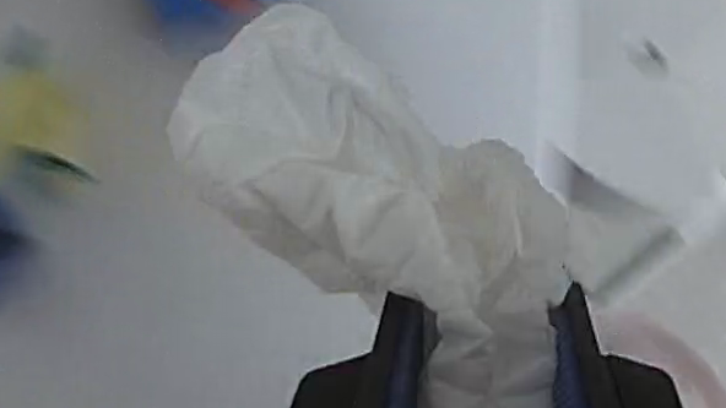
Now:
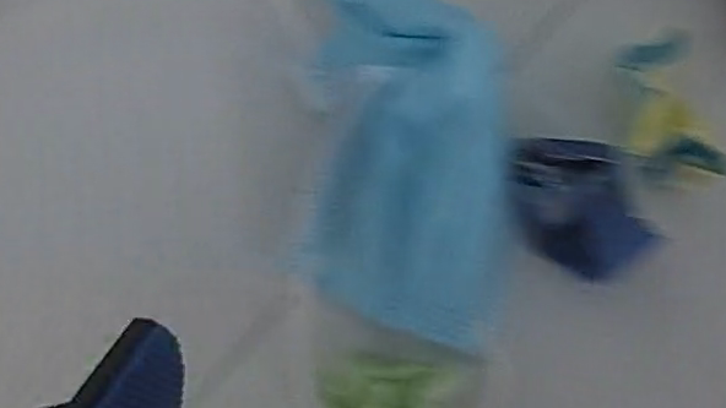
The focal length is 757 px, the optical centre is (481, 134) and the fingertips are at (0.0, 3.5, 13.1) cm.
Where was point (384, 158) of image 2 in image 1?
out of view
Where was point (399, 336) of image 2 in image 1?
out of view
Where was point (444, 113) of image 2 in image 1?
out of view
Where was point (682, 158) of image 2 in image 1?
[41, 166]
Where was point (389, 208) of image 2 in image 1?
out of view
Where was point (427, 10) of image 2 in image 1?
out of view
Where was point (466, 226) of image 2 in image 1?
out of view
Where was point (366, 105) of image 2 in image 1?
out of view
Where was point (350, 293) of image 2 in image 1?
out of view
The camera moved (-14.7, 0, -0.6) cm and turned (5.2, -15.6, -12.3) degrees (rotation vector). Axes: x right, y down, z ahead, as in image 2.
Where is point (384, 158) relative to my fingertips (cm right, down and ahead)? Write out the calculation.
In image 1: out of view, so can't triangulate
Depth by eye ≈ 21.5 cm
Right of the camera = (x - centre x) * depth / focal length = (384 - 481) * 21.5 / 757 = -2.8 cm
Down from the camera = (y - centre y) * depth / focal length = (158 - 134) * 21.5 / 757 = 0.7 cm
Offset = (right, down, depth) - fingertips = (-2.8, 0.7, 21.5) - (0.0, 3.5, 13.1) = (-2.8, -2.8, 8.4) cm
Between the fingers? no
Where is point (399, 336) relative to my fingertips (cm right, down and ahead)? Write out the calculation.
In image 1: out of view, so can't triangulate
Depth by eye ≈ 23.0 cm
Right of the camera ≈ -2.6 cm
Down from the camera ≈ 6.3 cm
Offset = (right, down, depth) - fingertips = (-2.6, 6.3, 23.0) - (0.0, 3.5, 13.1) = (-2.6, 2.8, 9.9) cm
Between the fingers? no
